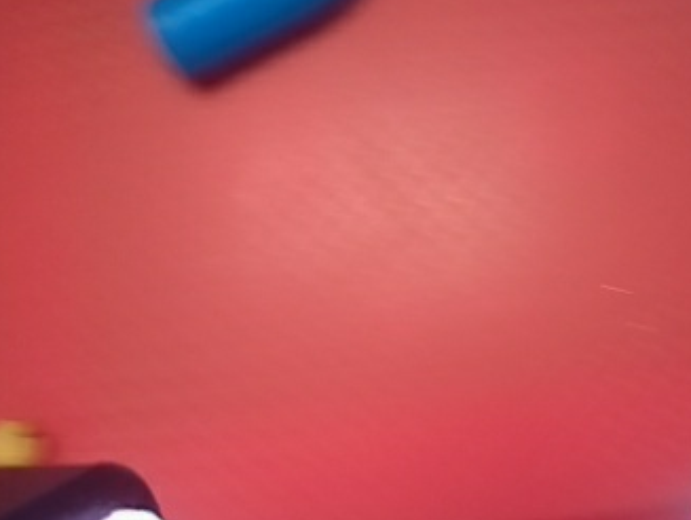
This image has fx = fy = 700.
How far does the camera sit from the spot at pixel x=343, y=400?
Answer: Roughly 27.6 centimeters from the viewpoint.
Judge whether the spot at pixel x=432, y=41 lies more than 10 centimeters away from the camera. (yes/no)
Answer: Yes.
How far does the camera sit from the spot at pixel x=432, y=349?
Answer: Close to 27.4 centimeters.
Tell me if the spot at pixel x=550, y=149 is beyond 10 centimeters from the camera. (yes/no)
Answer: Yes.
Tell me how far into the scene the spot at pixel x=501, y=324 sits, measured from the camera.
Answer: Approximately 27.2 centimeters.
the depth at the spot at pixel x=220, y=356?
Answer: 28.3 centimeters or so.
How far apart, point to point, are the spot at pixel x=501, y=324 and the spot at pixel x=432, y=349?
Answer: Around 2.9 centimeters, point to point.
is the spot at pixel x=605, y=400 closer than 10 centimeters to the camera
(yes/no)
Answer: No.
